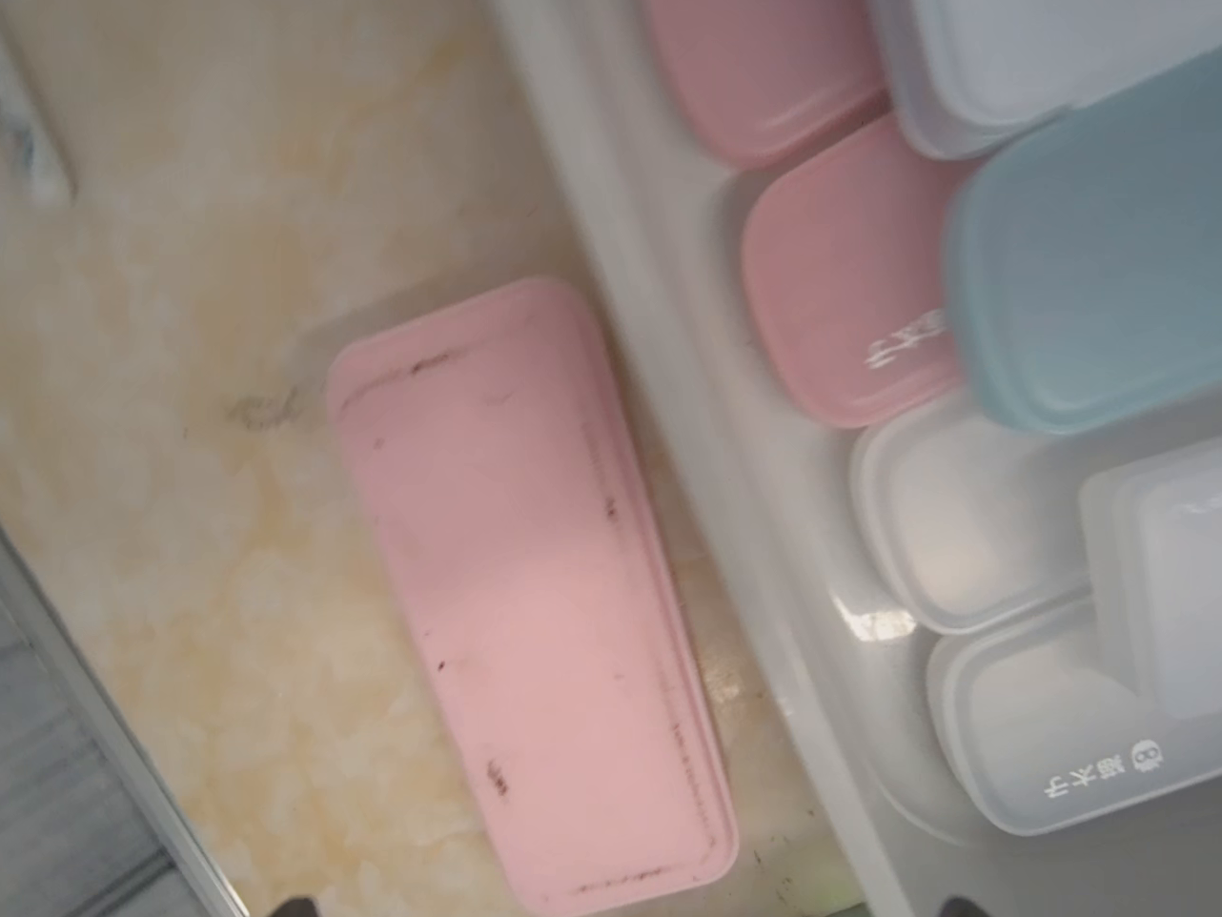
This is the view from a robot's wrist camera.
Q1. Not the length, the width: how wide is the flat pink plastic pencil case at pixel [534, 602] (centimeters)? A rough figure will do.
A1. 9 cm

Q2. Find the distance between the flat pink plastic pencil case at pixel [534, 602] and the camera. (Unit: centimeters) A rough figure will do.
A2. 21 cm

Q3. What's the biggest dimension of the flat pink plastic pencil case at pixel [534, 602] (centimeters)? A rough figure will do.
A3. 20 cm

